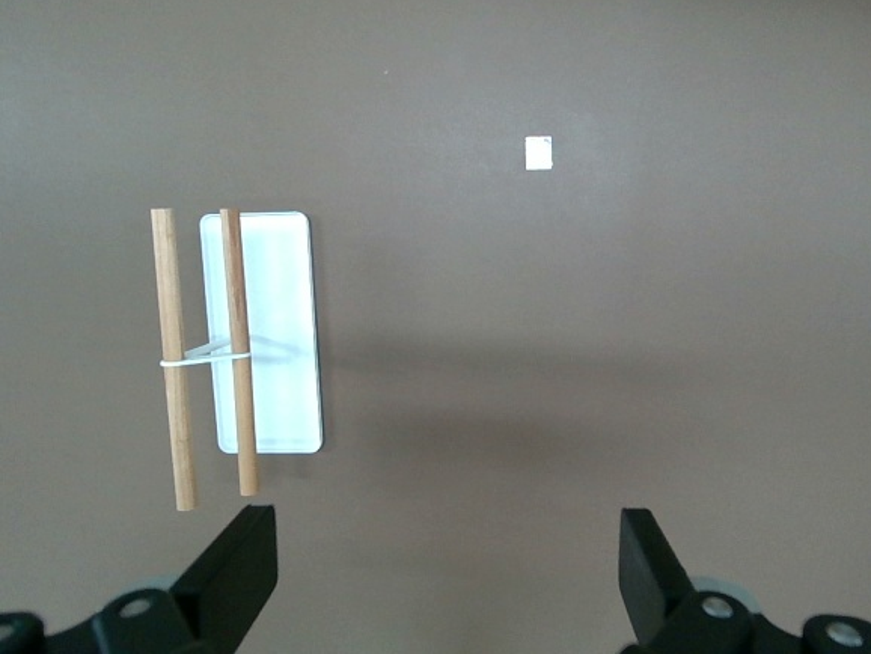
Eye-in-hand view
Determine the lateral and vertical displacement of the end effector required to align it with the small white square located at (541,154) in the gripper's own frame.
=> Right 6.0 centimetres, up 16.2 centimetres.
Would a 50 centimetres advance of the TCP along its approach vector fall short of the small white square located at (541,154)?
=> No.
